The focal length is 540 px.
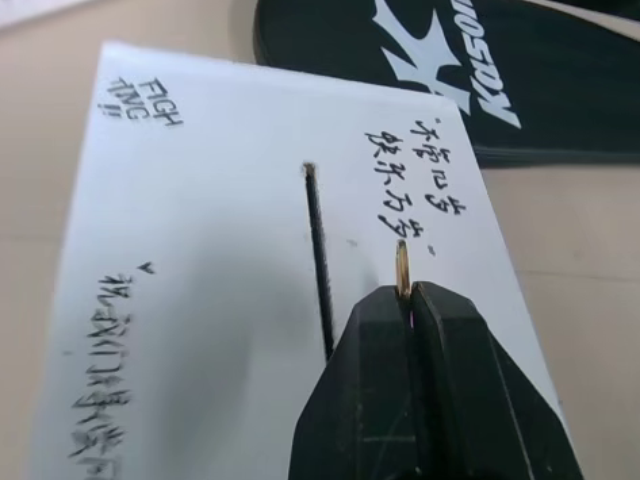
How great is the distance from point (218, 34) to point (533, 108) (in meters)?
0.237

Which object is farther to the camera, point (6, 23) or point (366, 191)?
point (6, 23)

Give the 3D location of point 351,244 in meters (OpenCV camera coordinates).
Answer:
(0.008, 0.001, 0.129)

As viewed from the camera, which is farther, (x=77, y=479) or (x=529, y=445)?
(x=77, y=479)

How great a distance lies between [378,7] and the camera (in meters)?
0.421

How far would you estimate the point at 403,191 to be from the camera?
0.146 m

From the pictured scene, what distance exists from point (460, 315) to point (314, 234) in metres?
0.059

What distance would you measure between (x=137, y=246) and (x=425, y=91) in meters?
0.302

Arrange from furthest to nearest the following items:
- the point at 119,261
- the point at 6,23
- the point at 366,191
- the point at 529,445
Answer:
the point at 6,23, the point at 366,191, the point at 119,261, the point at 529,445

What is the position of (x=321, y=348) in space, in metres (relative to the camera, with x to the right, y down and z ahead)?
(0.000, 0.023, 0.113)

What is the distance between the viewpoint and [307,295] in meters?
0.119

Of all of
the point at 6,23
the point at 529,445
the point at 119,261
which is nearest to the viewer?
the point at 529,445

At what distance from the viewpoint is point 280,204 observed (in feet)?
0.435

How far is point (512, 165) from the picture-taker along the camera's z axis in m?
0.386

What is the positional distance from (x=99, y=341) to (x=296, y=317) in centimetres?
3.9

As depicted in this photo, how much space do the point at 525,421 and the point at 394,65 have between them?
35.7 cm

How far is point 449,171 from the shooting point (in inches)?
6.45

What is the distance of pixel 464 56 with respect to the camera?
412mm

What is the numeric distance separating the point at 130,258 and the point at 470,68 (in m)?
0.353

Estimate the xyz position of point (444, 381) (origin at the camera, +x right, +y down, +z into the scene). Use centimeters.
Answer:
(1.5, 1.8, 6.4)

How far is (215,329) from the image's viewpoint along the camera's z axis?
0.111m

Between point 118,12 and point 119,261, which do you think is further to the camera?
point 118,12

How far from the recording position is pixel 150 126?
0.453 ft
